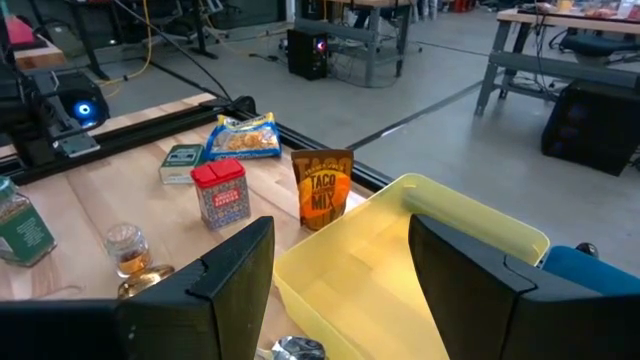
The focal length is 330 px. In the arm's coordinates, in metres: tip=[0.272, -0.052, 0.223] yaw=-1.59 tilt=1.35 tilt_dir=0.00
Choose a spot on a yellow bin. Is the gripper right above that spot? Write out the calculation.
Yellow bin: pixel (400, 251)
Where the gripper would land: below the picture
Offset right in the picture ≈ 0.085 m
Offset up in the picture ≈ 0.223 m
Picture right, in the arm's axes = (cos(yaw), sin(yaw)) = (cos(-1.59), sin(-1.59)) = (-0.019, -1.000)
Picture up, in the arm's axes = (-sin(yaw), cos(yaw)) = (1.000, -0.019)
Move = offset right · picture right + offset up · picture up = 0.085 · (-0.019, -1.000) + 0.223 · (1.000, -0.019) = (0.221, -0.089) m
Goal = tip + move = (0.272, -0.052) + (0.221, -0.089) = (0.493, -0.141) m
Distance to move = √(0.221² + (-0.089)²) = 0.238 m
Lined up (within 0.02 m)? 0.238 ≥ 0.02, so no
